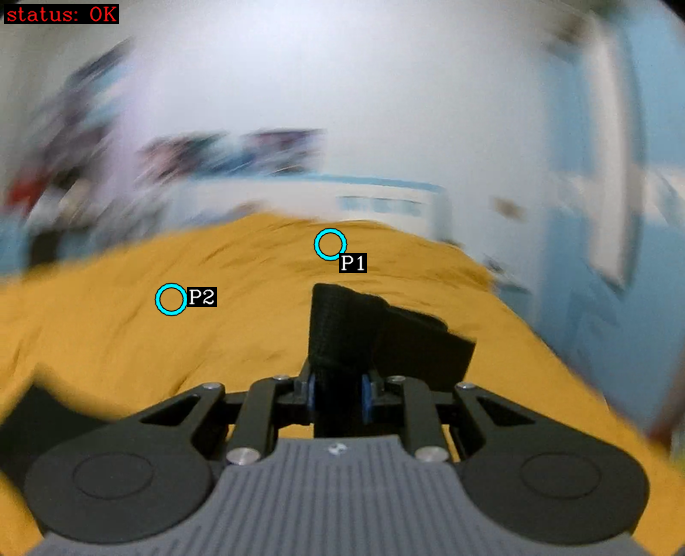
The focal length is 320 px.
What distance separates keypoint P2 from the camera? Roughly 2.5 feet.
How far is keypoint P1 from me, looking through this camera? Keypoint P1 sits about 4.3 feet away.
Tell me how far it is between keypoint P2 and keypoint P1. Just about 2.3 feet.
